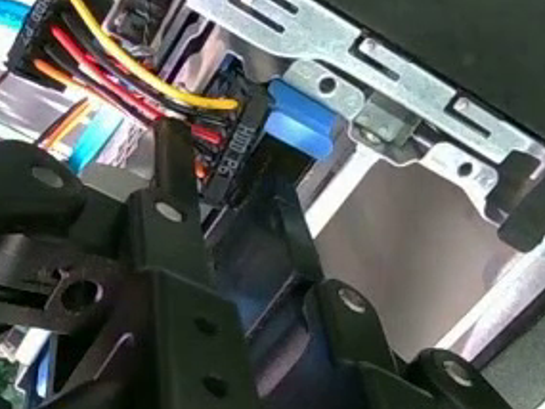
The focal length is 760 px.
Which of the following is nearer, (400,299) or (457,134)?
(457,134)

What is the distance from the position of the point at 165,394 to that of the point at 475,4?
0.296 feet

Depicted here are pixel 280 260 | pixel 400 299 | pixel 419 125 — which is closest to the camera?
pixel 280 260

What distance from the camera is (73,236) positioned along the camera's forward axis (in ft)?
0.35

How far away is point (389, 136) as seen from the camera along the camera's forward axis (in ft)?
0.54

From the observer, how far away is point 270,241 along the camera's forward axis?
146mm

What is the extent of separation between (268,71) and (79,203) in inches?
2.38

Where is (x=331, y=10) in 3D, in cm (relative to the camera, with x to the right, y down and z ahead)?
(1.0, -3.4, 13.6)

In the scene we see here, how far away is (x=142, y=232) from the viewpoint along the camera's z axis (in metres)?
0.11

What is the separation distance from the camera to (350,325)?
12.0 cm

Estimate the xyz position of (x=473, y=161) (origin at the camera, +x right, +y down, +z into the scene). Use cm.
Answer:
(4.1, -0.9, 16.6)

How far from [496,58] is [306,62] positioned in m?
0.03

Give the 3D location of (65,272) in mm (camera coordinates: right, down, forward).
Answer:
(-30, 10, 107)

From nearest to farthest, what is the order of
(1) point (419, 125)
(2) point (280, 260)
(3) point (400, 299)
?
(2) point (280, 260) → (1) point (419, 125) → (3) point (400, 299)

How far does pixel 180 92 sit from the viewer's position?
0.16 metres

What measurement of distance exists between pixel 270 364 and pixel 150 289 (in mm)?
41

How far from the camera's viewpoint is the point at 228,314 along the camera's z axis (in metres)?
0.10

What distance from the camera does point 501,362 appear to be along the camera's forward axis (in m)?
0.17

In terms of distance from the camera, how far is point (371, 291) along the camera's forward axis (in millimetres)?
263

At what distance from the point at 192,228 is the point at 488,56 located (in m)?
0.06

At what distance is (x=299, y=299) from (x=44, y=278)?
0.148 ft
